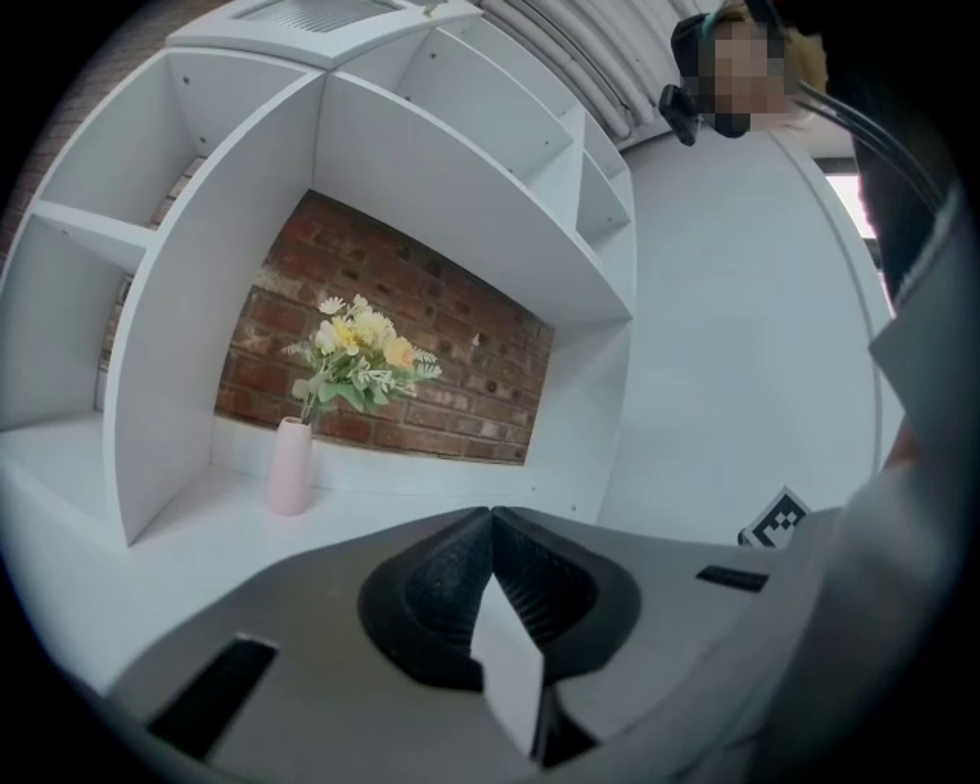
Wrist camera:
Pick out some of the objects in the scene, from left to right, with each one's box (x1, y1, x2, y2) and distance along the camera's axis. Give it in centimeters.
1. pink vase: [265, 418, 312, 516], 22.0 cm
2. yellow and white flower bouquet: [283, 296, 441, 424], 25.5 cm

